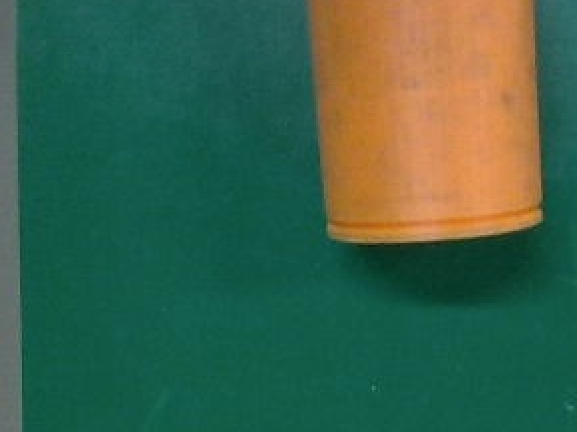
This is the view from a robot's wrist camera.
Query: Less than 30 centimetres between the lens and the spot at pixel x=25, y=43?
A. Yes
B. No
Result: A
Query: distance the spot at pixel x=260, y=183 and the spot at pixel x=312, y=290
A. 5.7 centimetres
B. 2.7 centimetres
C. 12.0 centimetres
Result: B
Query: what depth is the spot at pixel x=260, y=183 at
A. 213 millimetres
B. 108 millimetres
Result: A
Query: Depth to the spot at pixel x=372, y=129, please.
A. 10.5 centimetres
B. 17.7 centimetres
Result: B
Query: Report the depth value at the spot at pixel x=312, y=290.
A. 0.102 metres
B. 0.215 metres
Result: B
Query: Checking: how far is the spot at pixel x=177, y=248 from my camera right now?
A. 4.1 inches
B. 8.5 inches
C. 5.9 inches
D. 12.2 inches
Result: B
